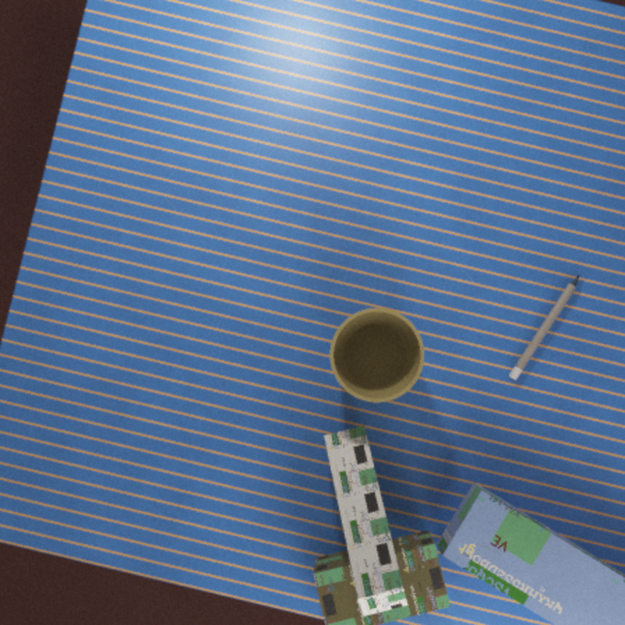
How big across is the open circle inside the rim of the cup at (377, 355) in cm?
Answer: 9 centimetres
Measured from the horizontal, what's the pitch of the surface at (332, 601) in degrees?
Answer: 0°
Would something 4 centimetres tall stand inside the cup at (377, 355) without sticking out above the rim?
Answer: yes
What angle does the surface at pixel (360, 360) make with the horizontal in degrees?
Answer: 0°
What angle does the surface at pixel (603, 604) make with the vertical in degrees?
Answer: 90°
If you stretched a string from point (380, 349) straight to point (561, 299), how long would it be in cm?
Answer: 21 centimetres
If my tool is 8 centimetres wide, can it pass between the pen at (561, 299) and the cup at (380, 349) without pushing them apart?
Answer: yes
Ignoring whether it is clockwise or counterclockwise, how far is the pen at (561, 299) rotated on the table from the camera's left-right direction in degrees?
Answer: 56°
